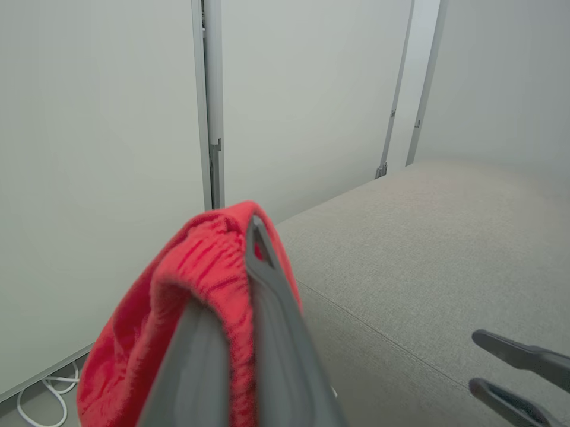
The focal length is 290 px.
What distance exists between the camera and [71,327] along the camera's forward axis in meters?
0.590

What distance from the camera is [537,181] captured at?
0.957 m

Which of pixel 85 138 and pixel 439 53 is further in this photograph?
pixel 439 53

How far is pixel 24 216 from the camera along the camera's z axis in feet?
1.495

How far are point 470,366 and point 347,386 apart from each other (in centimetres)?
16.7

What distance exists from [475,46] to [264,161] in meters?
1.007

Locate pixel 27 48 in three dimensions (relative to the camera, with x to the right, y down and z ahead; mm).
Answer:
(-405, -262, 388)

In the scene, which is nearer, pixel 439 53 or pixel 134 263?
pixel 134 263

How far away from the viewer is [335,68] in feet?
3.350

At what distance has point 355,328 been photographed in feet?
1.434

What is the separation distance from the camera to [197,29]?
1.985 feet

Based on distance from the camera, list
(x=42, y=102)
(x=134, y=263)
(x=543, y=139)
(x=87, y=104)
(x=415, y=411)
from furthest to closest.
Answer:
(x=543, y=139), (x=134, y=263), (x=87, y=104), (x=42, y=102), (x=415, y=411)

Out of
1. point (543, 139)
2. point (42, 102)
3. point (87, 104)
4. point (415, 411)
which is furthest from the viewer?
point (543, 139)

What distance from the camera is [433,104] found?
139.6 cm

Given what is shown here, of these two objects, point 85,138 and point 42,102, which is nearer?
point 42,102

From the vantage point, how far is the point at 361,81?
118.7 centimetres

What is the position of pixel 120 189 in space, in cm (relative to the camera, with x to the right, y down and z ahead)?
(-35.3, -5.1, 58.1)

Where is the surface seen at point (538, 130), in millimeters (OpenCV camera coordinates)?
(958, -316, 1176)

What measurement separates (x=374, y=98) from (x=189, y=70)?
93.8 centimetres

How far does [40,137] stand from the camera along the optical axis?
1.444 ft

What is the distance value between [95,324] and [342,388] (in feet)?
1.835

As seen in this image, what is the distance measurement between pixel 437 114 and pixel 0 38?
1.540 meters

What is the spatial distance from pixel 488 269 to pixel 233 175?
0.609m
